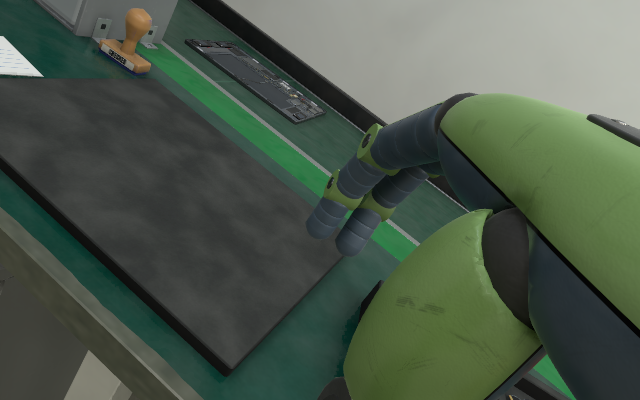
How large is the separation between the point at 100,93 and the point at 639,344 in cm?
54.1

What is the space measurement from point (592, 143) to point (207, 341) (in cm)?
28.9

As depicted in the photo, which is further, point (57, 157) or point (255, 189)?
point (255, 189)

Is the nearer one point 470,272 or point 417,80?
point 470,272

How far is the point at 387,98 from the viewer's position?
117.0cm

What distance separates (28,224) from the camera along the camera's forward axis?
12.78 inches

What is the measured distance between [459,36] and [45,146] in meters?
0.94

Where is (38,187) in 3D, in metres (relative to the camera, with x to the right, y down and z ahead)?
(-0.209, -0.009, 0.343)

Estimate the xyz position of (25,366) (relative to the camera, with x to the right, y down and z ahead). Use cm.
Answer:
(-40.7, 23.0, 63.8)

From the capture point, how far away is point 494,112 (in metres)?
0.10

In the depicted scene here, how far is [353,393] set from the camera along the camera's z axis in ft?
0.31

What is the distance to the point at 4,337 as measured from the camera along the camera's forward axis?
1.787 feet

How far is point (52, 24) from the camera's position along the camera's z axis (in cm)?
59.2

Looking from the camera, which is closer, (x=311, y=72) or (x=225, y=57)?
(x=225, y=57)

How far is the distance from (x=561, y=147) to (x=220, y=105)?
64.3 centimetres

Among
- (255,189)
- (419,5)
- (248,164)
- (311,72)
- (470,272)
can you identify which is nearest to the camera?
(470,272)

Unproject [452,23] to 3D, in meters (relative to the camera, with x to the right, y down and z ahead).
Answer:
(0.308, -0.410, 1.072)

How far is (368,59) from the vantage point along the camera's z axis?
1165mm

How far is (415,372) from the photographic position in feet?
0.27

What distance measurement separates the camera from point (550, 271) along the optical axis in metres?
0.07

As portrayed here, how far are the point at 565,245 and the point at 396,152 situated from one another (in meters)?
0.10

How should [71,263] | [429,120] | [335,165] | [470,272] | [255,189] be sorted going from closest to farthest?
[470,272] → [429,120] → [71,263] → [255,189] → [335,165]

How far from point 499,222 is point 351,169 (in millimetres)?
113
